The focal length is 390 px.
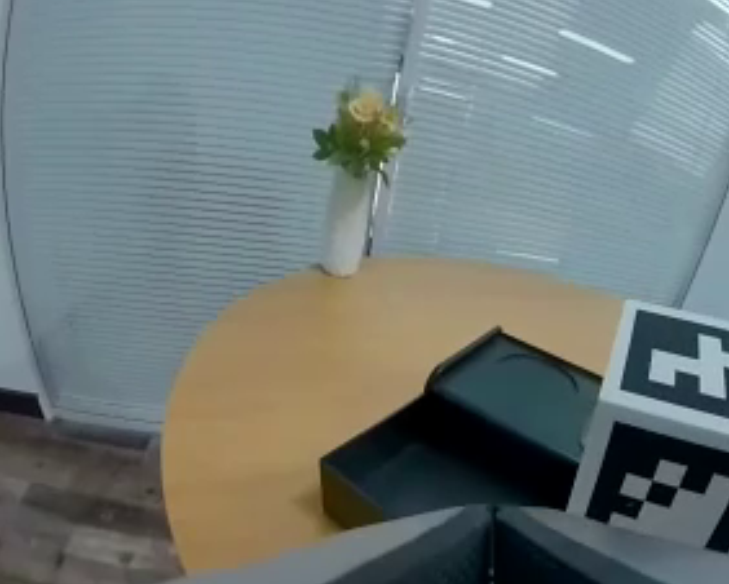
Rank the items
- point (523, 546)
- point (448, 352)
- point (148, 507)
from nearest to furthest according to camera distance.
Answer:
point (523, 546)
point (448, 352)
point (148, 507)

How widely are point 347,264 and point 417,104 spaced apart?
17.97 inches

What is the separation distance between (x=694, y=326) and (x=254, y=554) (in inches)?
11.39

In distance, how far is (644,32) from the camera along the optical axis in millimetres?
750

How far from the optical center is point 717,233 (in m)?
0.94

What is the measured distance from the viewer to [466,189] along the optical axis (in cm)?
96.2

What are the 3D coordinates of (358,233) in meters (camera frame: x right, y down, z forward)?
(-0.013, -0.102, 0.695)

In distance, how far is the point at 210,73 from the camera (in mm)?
870

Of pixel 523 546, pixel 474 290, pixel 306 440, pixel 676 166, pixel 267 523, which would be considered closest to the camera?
pixel 523 546

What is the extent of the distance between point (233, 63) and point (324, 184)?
1.157 ft

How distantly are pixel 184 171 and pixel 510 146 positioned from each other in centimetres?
80.4

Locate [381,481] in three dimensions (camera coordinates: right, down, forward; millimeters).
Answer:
(8, 151, 295)

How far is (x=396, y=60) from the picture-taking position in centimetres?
84.9

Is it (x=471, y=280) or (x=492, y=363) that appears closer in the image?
(x=492, y=363)

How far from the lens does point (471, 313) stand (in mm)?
629

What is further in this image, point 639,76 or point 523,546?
point 639,76

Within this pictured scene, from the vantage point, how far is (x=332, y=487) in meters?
0.25

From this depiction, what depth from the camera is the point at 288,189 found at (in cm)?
97.6

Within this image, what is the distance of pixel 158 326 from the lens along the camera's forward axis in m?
1.13

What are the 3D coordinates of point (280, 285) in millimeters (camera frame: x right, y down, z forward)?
(-137, -11, 657)

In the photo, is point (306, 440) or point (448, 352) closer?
point (306, 440)

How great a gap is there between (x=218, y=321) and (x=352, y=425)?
0.831ft

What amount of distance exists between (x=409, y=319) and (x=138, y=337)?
92.8 cm
